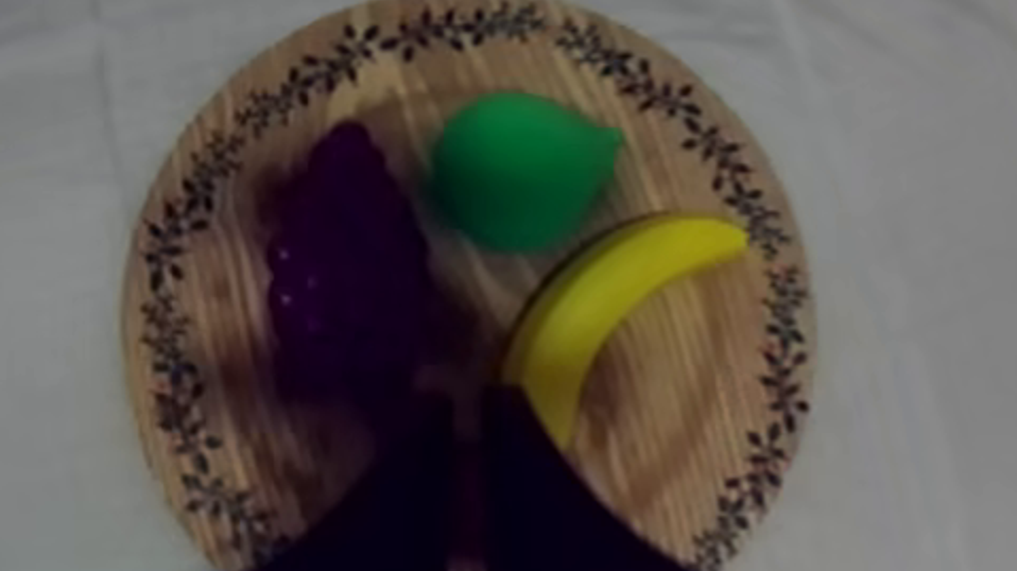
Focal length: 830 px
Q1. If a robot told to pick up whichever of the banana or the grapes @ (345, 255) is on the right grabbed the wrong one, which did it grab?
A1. the grapes

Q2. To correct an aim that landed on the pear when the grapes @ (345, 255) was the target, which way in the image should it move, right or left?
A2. left

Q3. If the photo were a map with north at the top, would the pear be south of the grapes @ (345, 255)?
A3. no

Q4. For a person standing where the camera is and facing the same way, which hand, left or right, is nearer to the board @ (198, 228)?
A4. left

